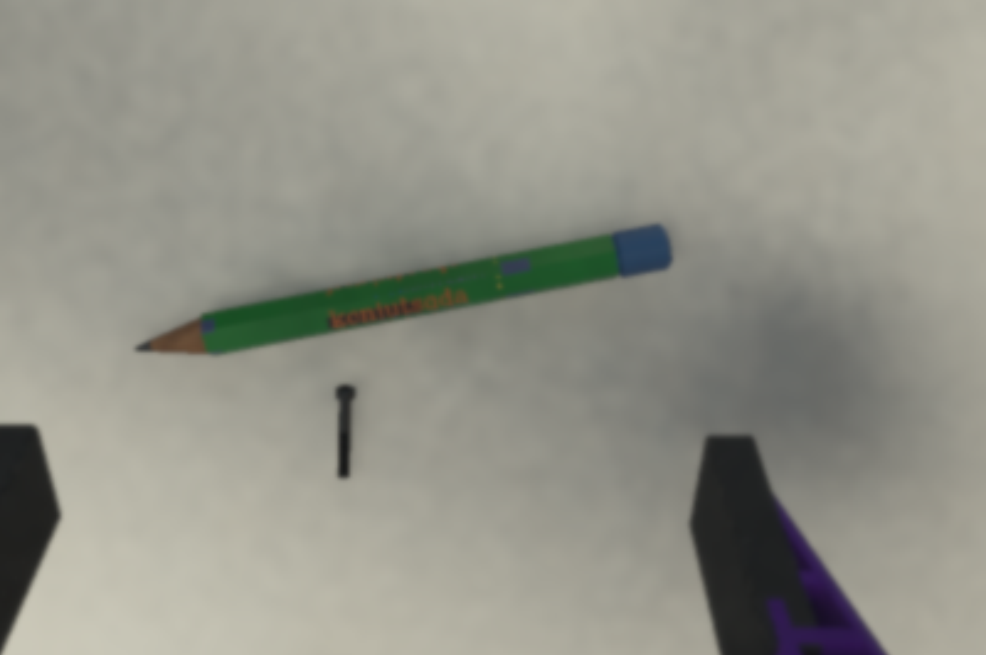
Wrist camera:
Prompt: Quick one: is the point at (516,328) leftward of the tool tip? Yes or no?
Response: no

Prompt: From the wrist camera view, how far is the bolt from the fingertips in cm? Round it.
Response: 10 centimeters

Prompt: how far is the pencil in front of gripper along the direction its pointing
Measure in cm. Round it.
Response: 8 centimeters

